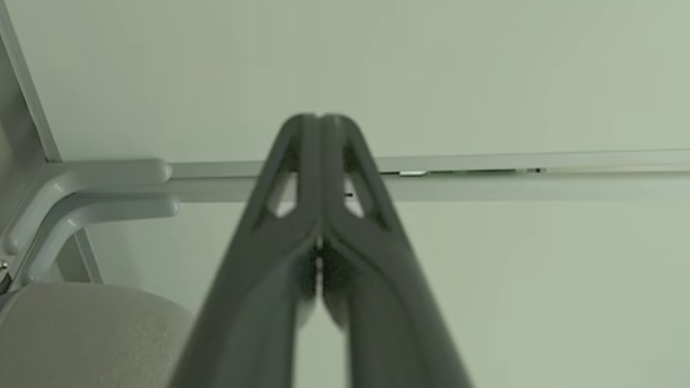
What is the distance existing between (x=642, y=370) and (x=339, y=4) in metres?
0.88

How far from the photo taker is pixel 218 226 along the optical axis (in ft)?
3.21

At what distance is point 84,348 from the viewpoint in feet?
2.26

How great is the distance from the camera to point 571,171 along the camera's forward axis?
0.92 metres

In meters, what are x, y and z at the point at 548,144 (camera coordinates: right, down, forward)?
(0.275, -0.069, 0.882)

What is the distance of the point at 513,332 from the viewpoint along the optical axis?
1.14 m

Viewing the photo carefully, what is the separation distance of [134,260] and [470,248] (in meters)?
0.53

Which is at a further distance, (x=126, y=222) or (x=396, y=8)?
(x=126, y=222)

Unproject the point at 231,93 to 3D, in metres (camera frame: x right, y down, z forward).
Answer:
(-0.147, -0.133, 0.827)

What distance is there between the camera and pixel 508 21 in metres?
0.76

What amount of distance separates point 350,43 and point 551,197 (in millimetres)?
378

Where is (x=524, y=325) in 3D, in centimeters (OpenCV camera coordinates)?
(29.9, 21.4, 113.4)

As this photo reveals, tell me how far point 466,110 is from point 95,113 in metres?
0.50

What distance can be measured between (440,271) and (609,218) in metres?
0.26

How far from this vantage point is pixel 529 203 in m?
0.95

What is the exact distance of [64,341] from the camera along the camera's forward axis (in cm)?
69.3

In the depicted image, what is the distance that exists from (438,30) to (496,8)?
0.233 feet

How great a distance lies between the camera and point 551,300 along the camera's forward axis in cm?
108.9

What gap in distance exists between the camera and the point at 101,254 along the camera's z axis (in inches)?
40.41

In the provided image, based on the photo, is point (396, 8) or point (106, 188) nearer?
point (396, 8)
